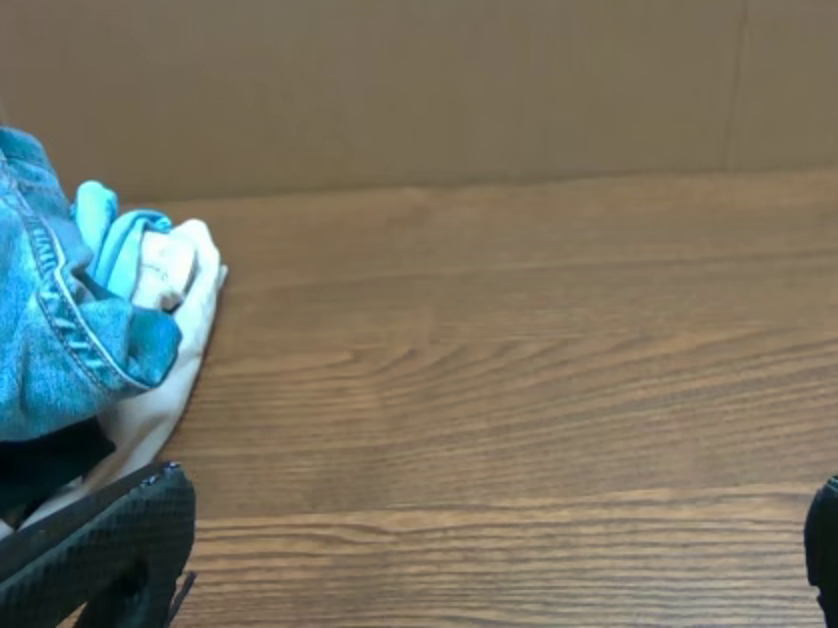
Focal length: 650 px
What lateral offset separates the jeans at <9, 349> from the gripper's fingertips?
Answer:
174 mm left
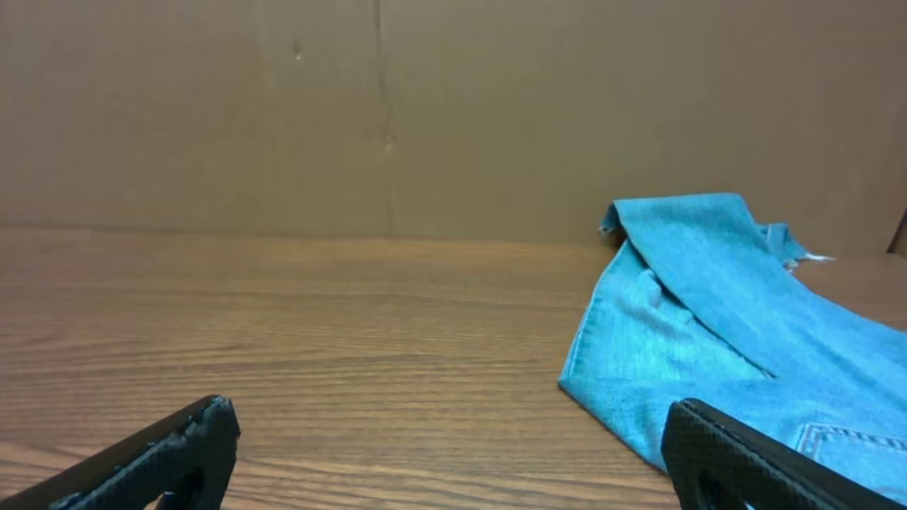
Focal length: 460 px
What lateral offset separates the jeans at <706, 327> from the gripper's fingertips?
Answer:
247 mm right
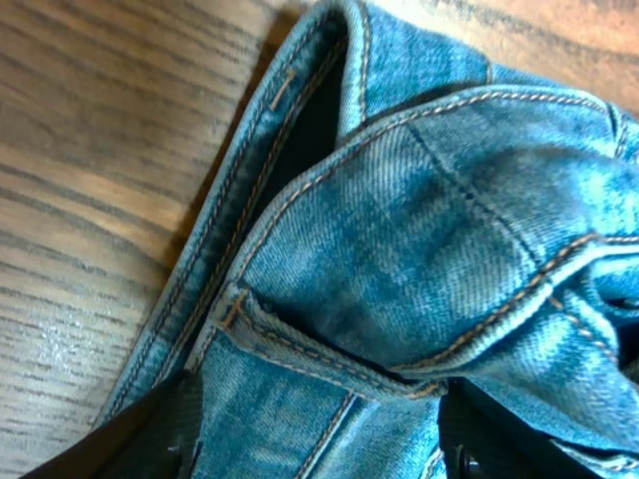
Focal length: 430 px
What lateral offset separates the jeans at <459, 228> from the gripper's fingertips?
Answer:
25 mm right
